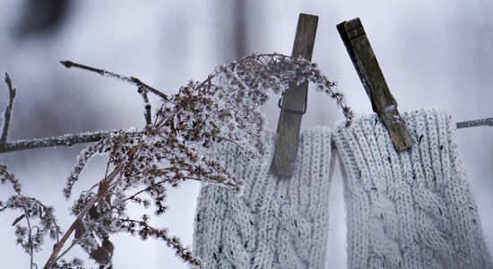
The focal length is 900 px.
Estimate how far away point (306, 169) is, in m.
0.424
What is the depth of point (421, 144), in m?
0.424
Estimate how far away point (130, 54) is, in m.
0.555
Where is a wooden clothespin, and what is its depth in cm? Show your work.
Position in the image: (293, 101)
Opposite edges: (281, 175), (309, 15)
Size in pixels = sqrt((309 - 281)**2 + (175 - 15)**2) = 162 px
True size ~ 7.6 cm
Depth = focal length * true size / size in pixels = 900 * 7.6 / 162 = 42.2 cm
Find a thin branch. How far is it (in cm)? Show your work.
Position in the image: (116, 76)
Opposite edges: (60, 61), (167, 95)
Size in pixels = sqrt((167 - 60)**2 + (95 - 61)**2) = 112 px
True size ~ 4.5 cm
Depth = focal length * true size / size in pixels = 900 * 4.5 / 112 = 36.2 cm
